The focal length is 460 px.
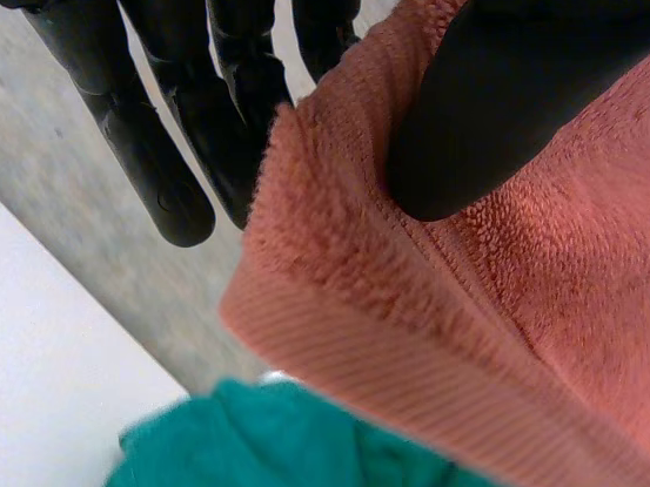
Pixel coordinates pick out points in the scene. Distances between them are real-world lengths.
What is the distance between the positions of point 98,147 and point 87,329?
25.0 cm

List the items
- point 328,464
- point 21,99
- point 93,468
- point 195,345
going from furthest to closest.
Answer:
point 195,345, point 21,99, point 93,468, point 328,464

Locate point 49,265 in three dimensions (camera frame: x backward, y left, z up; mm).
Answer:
(-617, 377, -31)

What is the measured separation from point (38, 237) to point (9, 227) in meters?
0.043

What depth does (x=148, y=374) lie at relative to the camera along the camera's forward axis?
656mm

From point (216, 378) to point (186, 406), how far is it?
338 millimetres

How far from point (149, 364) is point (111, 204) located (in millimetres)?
240

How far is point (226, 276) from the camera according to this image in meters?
0.697

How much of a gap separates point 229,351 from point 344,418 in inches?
16.55

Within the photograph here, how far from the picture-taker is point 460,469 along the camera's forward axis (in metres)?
0.343

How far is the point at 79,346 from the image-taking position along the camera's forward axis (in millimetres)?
575

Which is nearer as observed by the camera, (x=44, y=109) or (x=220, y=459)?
(x=220, y=459)

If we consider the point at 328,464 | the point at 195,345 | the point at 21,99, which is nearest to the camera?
the point at 328,464

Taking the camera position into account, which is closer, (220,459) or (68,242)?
(220,459)

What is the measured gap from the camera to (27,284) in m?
0.565

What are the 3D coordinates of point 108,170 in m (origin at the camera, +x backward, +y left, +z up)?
(-0.631, 0.302, 0.102)

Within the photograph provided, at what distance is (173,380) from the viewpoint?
69.2 cm

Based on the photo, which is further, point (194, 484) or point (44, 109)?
point (44, 109)

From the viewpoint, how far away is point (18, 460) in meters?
0.402

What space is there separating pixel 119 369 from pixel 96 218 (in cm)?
21.2

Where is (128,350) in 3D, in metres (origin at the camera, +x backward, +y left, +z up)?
(-0.652, 0.282, -0.154)

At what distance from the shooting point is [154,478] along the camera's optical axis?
33.3 cm

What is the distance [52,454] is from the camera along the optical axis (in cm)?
43.8
